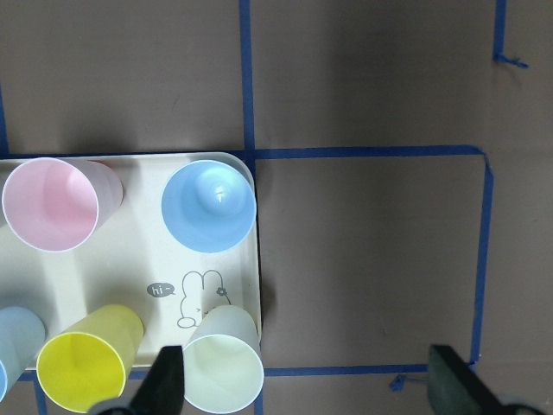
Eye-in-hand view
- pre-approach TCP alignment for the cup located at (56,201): 8.5 inches left, 1.6 inches up.
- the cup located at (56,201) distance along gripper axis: 8.2 inches.
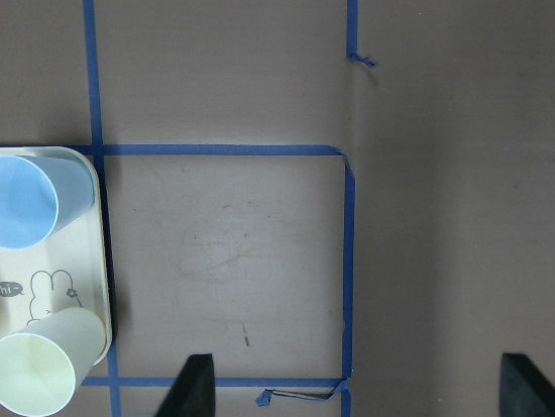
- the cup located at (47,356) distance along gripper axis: 11.1 inches.
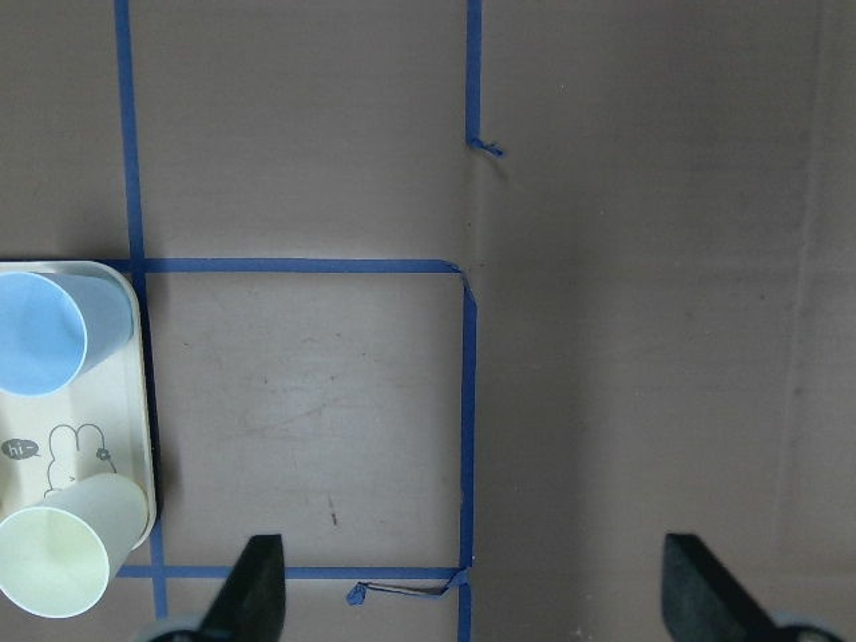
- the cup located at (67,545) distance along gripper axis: 10.9 inches.
